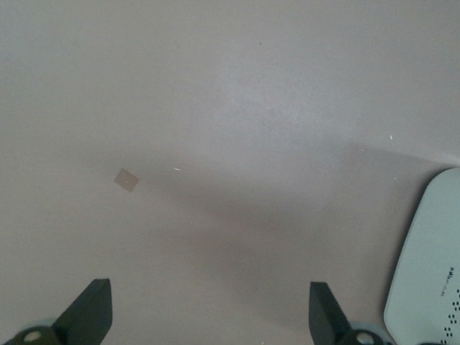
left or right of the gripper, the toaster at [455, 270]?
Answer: Right.
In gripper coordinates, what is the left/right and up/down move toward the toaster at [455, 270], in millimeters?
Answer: Right: 231 mm and down: 63 mm.
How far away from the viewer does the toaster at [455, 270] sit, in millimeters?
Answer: 333 mm.
